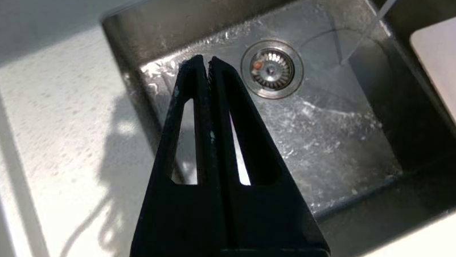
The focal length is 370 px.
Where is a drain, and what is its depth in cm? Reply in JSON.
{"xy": [272, 68], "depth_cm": 67.7}
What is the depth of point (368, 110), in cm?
64.2
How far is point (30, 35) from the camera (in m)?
0.50
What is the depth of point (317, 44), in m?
0.70
